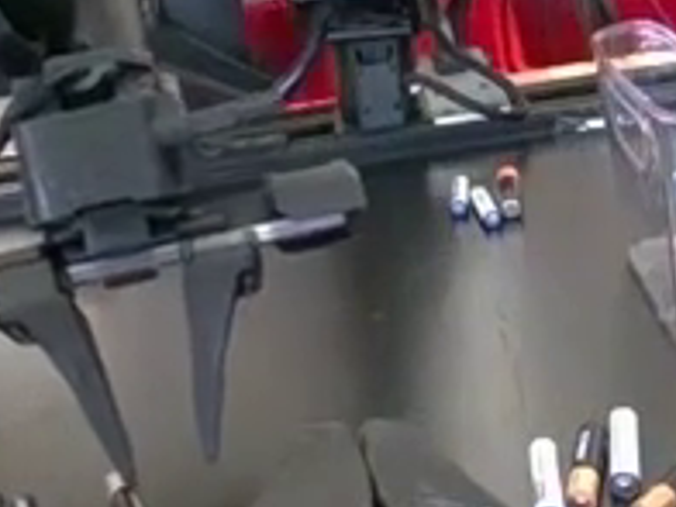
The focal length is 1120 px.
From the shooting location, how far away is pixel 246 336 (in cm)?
52.8

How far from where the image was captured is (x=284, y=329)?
1.742 feet

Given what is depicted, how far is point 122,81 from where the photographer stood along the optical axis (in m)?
0.394

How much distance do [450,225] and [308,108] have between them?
0.720 ft

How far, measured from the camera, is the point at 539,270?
554 mm

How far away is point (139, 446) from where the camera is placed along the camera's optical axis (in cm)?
45.0

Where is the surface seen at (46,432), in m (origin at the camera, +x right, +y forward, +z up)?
(-0.125, 0.468, -0.077)

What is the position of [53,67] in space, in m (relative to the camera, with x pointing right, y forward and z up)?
(-0.099, 0.381, 0.064)

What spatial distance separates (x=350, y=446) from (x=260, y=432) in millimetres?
351

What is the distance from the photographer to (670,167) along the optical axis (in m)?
0.483

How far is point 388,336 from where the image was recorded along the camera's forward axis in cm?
50.9

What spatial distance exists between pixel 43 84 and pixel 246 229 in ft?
0.289

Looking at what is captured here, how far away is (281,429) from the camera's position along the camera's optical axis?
44.6 centimetres

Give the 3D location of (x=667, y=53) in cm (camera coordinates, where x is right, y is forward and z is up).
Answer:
(16.1, 57.5, 9.8)

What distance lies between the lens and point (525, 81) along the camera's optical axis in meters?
0.788

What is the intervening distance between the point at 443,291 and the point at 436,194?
0.139 m
